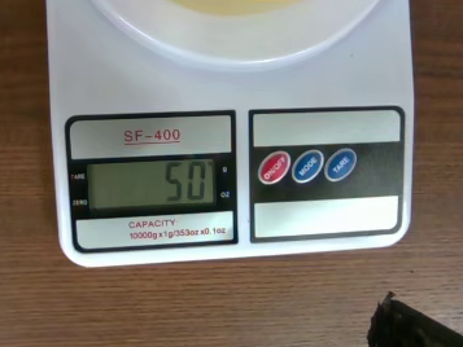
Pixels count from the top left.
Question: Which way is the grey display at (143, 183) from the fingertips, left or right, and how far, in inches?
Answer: 0.6 inches left.

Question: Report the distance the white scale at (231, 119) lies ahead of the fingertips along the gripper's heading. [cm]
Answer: 9.3 centimeters.

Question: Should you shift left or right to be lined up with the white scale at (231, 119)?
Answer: Right.

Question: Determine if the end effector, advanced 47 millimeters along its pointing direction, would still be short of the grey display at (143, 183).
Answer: Yes.

